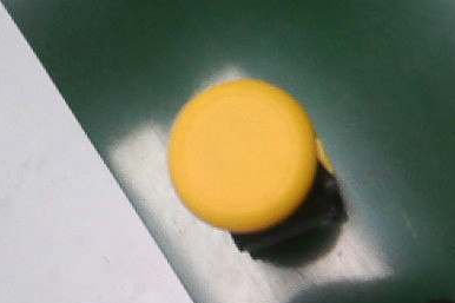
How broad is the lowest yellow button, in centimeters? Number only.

3.0

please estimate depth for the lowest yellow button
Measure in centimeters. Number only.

11.4

